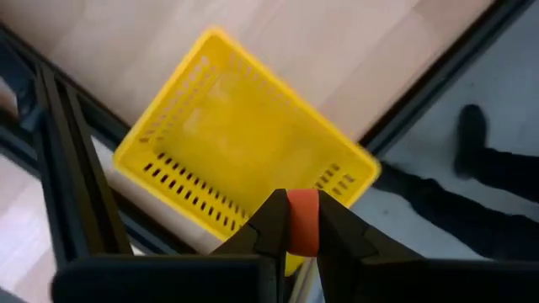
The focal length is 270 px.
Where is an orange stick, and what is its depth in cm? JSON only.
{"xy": [304, 209], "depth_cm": 9.0}
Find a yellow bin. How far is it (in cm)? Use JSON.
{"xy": [240, 147], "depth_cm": 24.3}
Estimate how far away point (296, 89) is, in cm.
23.8
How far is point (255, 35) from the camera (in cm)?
22.5
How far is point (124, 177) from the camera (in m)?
0.239
